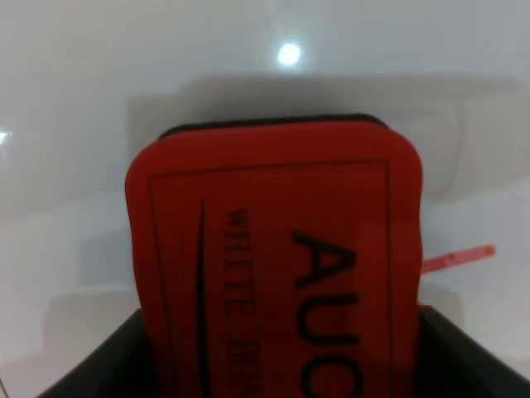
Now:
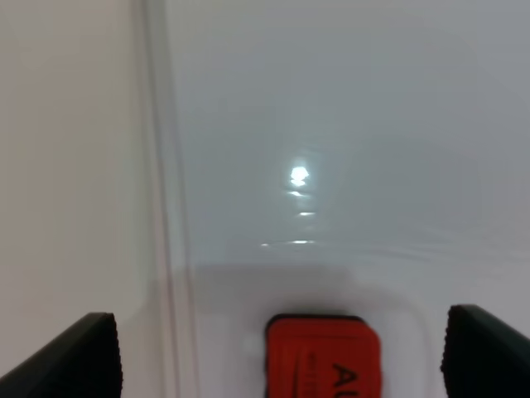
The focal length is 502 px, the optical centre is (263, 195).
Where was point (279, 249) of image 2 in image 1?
out of view
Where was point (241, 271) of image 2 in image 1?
out of view
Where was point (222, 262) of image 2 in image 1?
out of view
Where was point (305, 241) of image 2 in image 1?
out of view
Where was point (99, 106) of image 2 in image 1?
out of view
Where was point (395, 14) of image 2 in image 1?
out of view
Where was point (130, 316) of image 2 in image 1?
out of view
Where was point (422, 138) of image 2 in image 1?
out of view
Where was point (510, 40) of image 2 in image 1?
out of view
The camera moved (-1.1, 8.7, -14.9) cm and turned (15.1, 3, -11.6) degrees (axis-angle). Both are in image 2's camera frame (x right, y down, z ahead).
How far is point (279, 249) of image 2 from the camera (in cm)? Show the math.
In image 1: out of view, so can't triangulate
Depth: about 26.0 cm
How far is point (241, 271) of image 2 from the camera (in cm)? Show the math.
In image 1: out of view, so can't triangulate
Depth: about 25.9 cm
